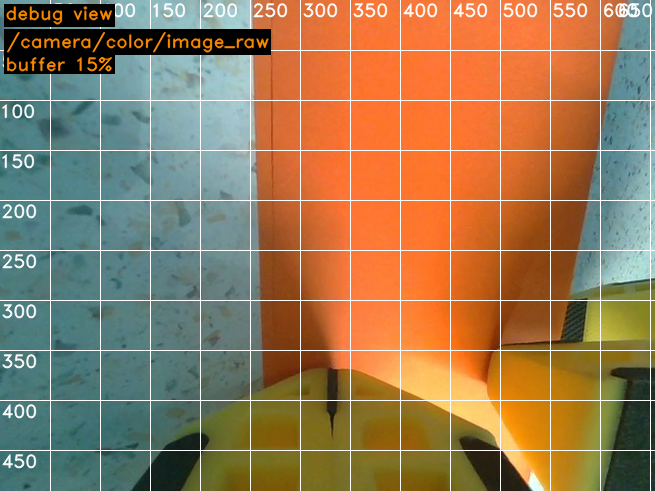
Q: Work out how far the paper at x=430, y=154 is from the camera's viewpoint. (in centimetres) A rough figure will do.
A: 9 cm
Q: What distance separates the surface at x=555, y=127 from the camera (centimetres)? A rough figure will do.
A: 11 cm
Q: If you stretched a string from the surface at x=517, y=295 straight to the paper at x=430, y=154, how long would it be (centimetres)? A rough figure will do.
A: 6 cm
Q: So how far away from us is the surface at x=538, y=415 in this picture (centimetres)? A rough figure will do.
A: 9 cm
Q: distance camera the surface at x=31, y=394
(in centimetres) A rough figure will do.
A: 6 cm
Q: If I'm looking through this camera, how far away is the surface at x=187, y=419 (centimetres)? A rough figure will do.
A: 8 cm
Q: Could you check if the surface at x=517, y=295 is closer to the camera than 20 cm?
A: yes
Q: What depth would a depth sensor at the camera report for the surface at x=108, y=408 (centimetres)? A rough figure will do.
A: 7 cm
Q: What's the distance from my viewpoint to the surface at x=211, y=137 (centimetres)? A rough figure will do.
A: 7 cm
